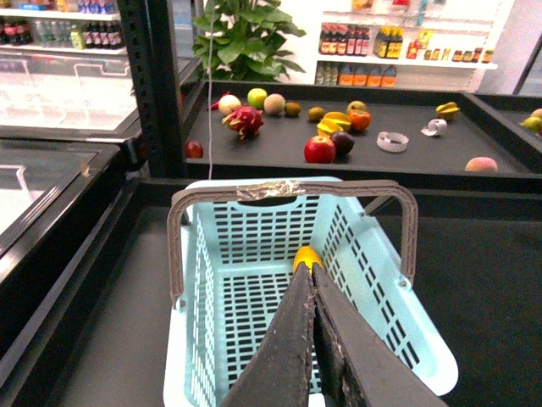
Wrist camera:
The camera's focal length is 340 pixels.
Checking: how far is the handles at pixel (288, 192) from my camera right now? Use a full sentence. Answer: In this image, the depth of the handles at pixel (288, 192) is roughly 14.8 inches.
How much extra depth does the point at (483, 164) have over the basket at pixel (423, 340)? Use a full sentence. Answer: Subtracting the depth of the basket at pixel (423, 340) from that of the point at (483, 164) gives 25.8 inches.
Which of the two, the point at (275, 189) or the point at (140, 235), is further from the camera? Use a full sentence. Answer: Comparing how far the point at (275, 189) and the point at (140, 235) are from the camera, the farther is the point at (140, 235).
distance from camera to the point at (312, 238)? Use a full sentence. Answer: The distance from the camera to the point at (312, 238) comes out to 26.9 inches.
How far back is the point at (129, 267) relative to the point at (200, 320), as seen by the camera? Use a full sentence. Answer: The depth of the point at (129, 267) minus the depth of the point at (200, 320) comes out to 9.3 inches.
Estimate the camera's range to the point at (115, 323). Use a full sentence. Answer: Seen from the camera, the point at (115, 323) lies at a depth of 22.8 inches.
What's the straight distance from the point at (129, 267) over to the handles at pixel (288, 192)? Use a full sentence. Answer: The distance from the point at (129, 267) to the handles at pixel (288, 192) is 18.2 inches.
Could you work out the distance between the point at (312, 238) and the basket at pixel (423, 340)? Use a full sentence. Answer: The straight-line distance between the point at (312, 238) and the basket at pixel (423, 340) is 13.1 inches.
